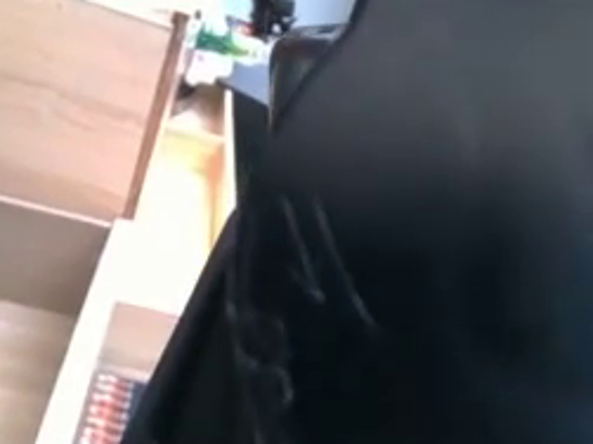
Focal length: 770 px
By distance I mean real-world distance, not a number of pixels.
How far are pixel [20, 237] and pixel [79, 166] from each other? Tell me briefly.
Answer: Best guess: 0.116 m.
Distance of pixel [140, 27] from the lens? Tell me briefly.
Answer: Its depth is about 0.960 m.
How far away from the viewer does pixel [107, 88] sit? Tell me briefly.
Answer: 0.976 m or so.
